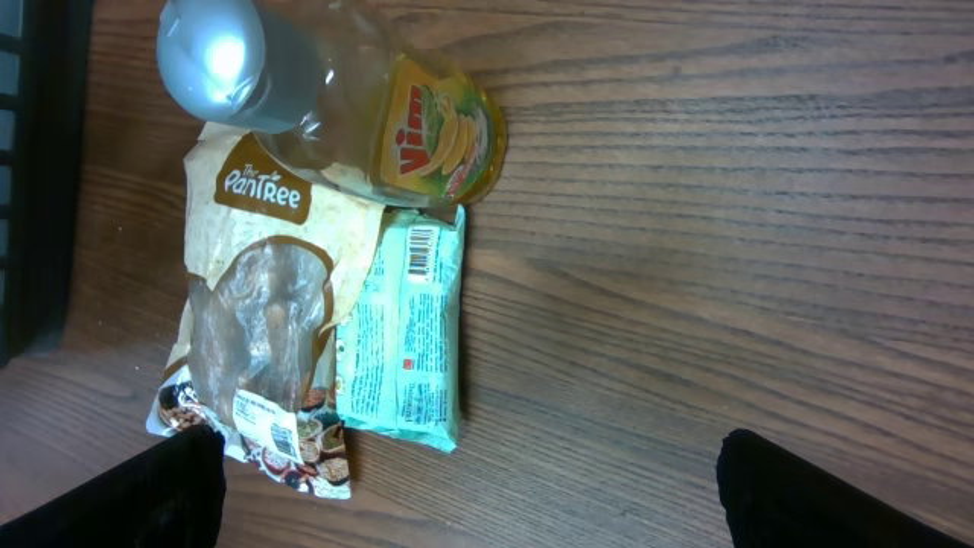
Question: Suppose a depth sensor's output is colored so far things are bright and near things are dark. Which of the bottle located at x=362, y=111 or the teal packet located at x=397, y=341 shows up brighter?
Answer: The teal packet.

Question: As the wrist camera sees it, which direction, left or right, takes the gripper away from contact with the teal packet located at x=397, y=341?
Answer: Right.

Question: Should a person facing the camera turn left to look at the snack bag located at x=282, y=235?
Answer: No.

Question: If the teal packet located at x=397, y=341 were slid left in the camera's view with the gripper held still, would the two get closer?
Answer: No.

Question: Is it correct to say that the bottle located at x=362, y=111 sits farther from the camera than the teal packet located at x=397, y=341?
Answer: No.

